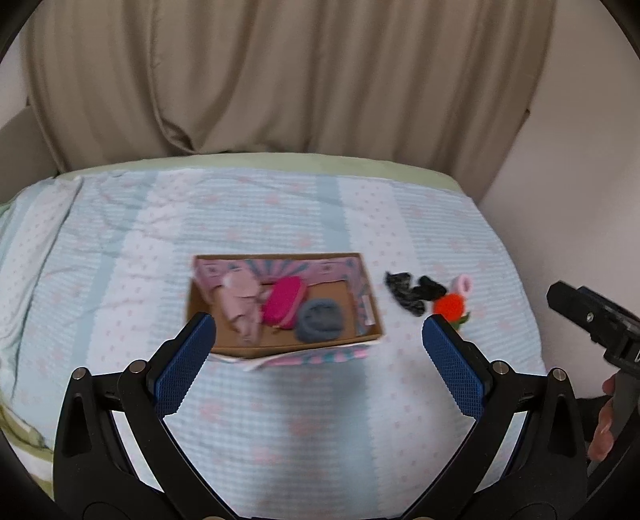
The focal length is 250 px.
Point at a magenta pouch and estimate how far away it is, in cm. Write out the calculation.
Location: (284, 301)
Endpoints: (269, 295), (298, 307)
Apparent span = √((298 − 269)² + (307 − 295)²) = 31 px
Actual span ≈ 5.3 cm
Depth = focal length × actual span ÷ apparent span = 250 × 5.3 ÷ 31 = 42.7 cm
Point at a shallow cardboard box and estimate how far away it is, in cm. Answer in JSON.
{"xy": [362, 275], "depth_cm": 42.2}
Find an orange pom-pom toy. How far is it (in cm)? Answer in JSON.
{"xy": [449, 305], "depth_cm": 42.9}
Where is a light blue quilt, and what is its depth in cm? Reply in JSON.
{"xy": [279, 419], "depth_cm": 29.5}
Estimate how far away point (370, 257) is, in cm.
51.4
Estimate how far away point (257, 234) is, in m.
0.510
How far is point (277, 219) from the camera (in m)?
0.544
